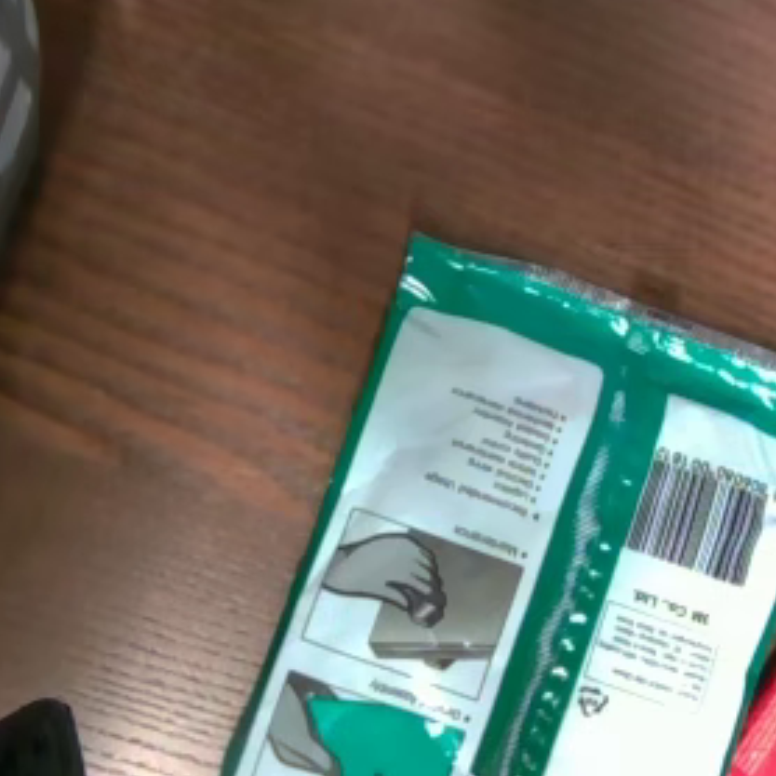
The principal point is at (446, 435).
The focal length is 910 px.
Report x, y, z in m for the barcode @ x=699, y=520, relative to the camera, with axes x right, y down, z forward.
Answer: (0.072, 0.025, 0.259)
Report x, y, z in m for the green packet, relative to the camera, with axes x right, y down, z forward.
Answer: (0.008, 0.090, 0.248)
